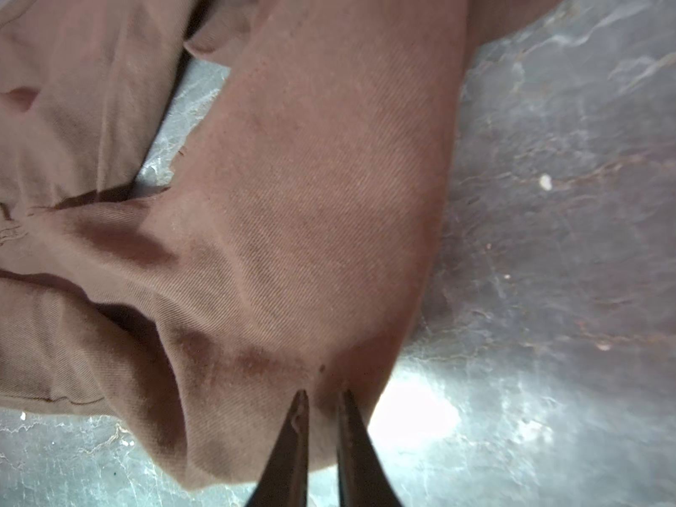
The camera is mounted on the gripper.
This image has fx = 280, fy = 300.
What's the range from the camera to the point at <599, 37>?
119 millimetres
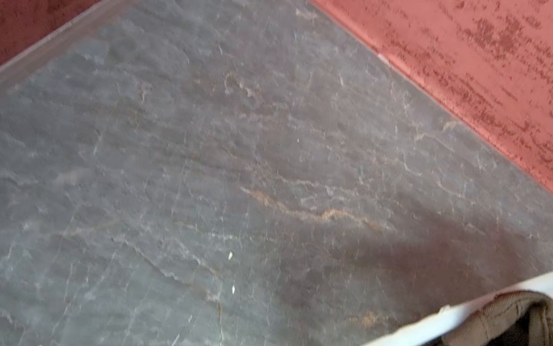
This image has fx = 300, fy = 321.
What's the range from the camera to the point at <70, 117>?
310 millimetres
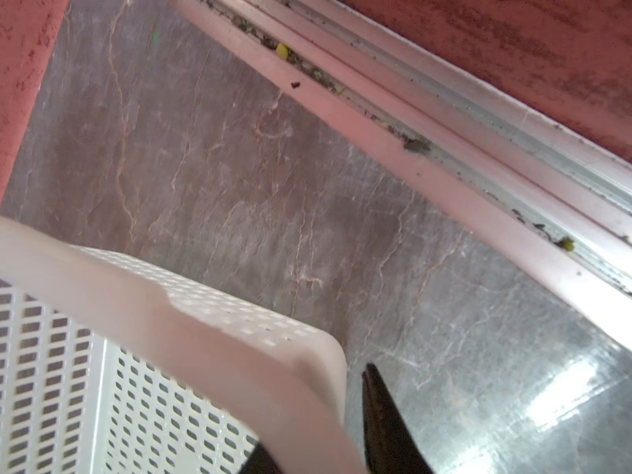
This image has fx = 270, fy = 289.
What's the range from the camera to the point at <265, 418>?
63 millimetres
